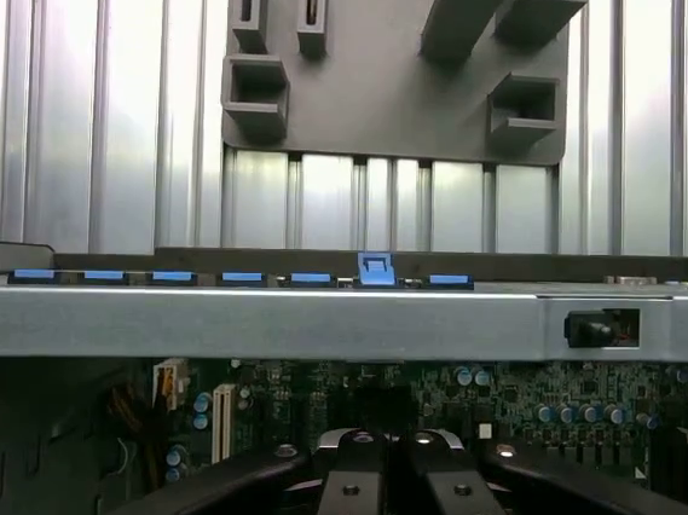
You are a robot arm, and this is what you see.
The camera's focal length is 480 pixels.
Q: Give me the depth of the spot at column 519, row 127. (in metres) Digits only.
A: 0.26
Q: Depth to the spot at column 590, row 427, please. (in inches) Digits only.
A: 10
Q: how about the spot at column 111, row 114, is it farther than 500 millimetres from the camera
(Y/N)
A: N
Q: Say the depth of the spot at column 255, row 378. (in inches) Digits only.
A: 11
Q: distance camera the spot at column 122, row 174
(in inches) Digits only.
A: 12
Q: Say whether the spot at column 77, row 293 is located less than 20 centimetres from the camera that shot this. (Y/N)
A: Y
